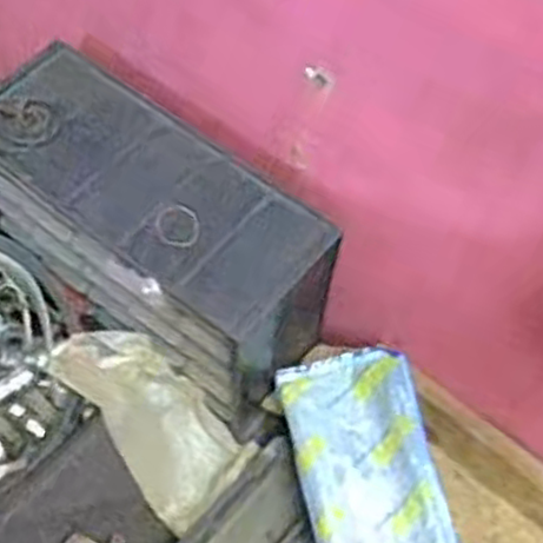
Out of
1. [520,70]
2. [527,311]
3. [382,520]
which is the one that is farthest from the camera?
[382,520]

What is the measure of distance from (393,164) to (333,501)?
0.27 meters

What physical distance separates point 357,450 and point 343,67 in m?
0.30

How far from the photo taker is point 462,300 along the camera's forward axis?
0.62 meters

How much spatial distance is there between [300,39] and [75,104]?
0.648 feet

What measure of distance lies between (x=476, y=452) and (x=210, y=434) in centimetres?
23.1

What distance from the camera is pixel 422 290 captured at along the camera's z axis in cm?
64.3

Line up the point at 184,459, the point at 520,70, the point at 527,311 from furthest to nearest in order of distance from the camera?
the point at 184,459, the point at 527,311, the point at 520,70

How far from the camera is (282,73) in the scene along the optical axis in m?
0.59

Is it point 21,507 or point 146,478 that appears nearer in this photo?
point 21,507

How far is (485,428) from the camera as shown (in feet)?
2.28

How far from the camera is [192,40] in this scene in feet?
2.07

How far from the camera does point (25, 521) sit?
0.60 m

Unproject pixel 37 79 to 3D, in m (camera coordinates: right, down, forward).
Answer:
(-0.185, -0.151, 0.651)

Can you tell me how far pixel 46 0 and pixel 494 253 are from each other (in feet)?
1.46

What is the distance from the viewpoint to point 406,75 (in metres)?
0.51

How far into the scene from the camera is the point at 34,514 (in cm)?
60.6

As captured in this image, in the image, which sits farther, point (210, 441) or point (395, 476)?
point (210, 441)

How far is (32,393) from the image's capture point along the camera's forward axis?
2.236 ft

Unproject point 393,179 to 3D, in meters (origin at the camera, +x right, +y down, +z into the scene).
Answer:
(0.086, -0.065, 0.585)

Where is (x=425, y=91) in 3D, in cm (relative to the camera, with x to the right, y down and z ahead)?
(9.4, -11.0, 51.1)

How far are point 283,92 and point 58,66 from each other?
0.628 feet

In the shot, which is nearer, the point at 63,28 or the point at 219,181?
the point at 219,181
